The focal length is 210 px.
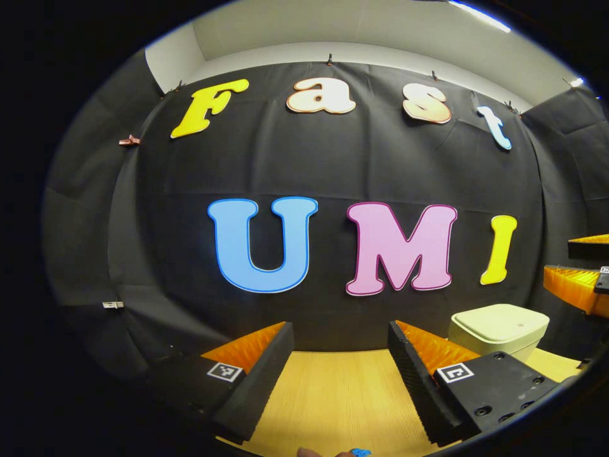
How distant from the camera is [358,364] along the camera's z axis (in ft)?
1.78

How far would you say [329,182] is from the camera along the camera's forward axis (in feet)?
1.88

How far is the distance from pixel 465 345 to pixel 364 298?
350 millimetres

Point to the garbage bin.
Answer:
[499,330]

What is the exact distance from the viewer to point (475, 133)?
50.2 cm

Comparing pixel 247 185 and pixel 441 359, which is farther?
pixel 247 185

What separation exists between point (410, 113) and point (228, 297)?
37.04 inches

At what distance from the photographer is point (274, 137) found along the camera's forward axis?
593mm

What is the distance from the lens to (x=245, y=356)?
91 millimetres

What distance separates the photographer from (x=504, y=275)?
48.4 cm

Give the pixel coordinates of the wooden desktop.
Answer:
[339,400]

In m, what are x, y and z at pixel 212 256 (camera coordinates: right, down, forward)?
(-0.290, 0.093, 0.588)

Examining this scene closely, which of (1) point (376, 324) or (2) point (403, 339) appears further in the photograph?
(1) point (376, 324)

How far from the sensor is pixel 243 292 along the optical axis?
59.2 cm

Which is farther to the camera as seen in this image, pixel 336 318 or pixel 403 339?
pixel 336 318

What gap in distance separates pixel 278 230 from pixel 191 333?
590 mm

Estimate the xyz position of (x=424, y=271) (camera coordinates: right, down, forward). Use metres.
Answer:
(0.368, 0.153, 0.536)

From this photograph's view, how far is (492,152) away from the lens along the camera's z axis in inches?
19.38

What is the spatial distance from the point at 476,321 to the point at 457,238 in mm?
347
